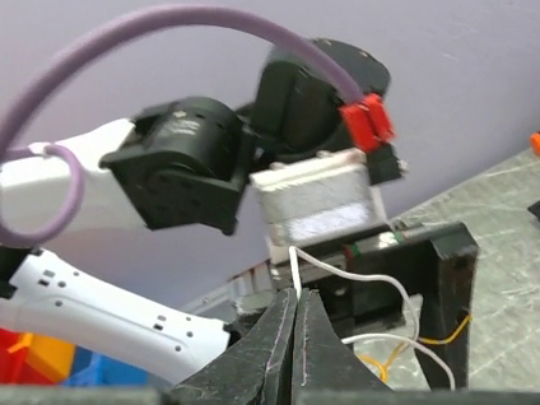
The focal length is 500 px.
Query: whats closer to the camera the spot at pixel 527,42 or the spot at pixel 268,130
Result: spot at pixel 268,130
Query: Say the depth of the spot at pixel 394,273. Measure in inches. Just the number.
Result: 9.5
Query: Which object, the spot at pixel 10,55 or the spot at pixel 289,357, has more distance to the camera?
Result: spot at pixel 10,55
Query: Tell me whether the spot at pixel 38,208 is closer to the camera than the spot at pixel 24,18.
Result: Yes.
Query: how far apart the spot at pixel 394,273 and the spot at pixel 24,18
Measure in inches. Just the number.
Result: 21.0
